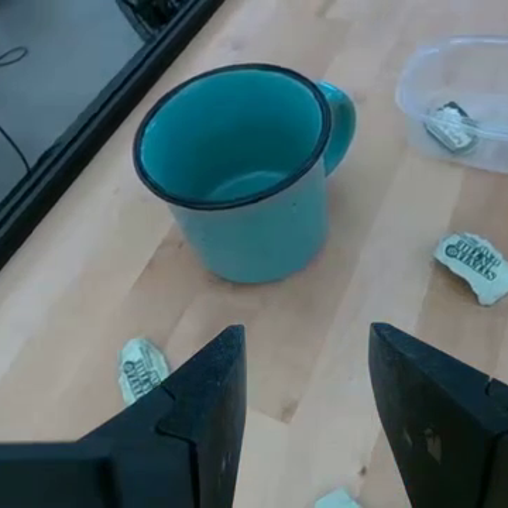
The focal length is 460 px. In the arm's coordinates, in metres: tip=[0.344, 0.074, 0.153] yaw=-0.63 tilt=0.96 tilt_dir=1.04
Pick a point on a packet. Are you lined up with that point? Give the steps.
Packet: pixel (473, 264)
Spot straight below the gripper: (323, 466)
Offset right in the image ≈ 0.101 m
Offset up in the image ≈ 0.109 m
Image right, in the arm's axes = (cos(yaw), sin(yaw)) = (cos(-0.63), sin(-0.63)) = (0.808, -0.589)
Image up, in the arm's axes = (-sin(yaw), cos(yaw)) = (0.589, 0.808)
Move = offset right · image right + offset up · image up = 0.101 · (0.808, -0.589) + 0.109 · (0.589, 0.808) = (0.146, 0.029) m
Goal = tip + move = (0.344, 0.074) + (0.146, 0.029) = (0.490, 0.103) m
Length of the move = √(0.146² + 0.029²) = 0.149 m
Lined up (within 0.02 m)? 0.149 ≥ 0.02, so no
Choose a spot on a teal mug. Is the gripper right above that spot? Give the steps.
Teal mug: pixel (246, 168)
Spot straight below the gripper: (323, 466)
Offset right in the image ≈ -0.041 m
Offset up in the image ≈ 0.201 m
Image right, in the arm's axes = (cos(yaw), sin(yaw)) = (cos(-0.63), sin(-0.63)) = (0.808, -0.589)
Image up, in the arm's axes = (-sin(yaw), cos(yaw)) = (0.589, 0.808)
Move = offset right · image right + offset up · image up = -0.041 · (0.808, -0.589) + 0.201 · (0.589, 0.808) = (0.085, 0.187) m
Goal = tip + move = (0.344, 0.074) + (0.085, 0.187) = (0.429, 0.261) m
Length of the move = √(0.085² + 0.187²) = 0.205 m
Lined up (within 0.02 m)? 0.205 ≥ 0.02, so no
